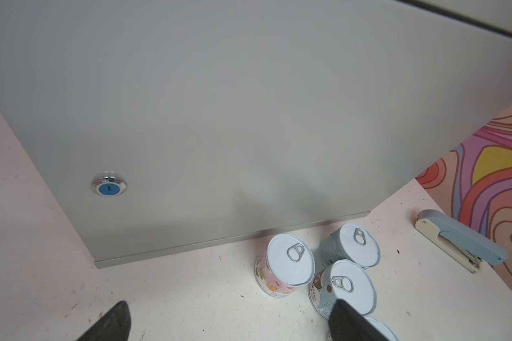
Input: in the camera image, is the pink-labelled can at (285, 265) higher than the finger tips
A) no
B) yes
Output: B) yes
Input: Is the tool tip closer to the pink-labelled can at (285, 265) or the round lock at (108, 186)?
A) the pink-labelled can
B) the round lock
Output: B) the round lock
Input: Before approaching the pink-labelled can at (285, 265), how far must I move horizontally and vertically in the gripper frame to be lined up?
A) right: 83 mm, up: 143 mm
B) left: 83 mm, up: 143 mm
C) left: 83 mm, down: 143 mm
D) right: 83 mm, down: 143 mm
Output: D) right: 83 mm, down: 143 mm
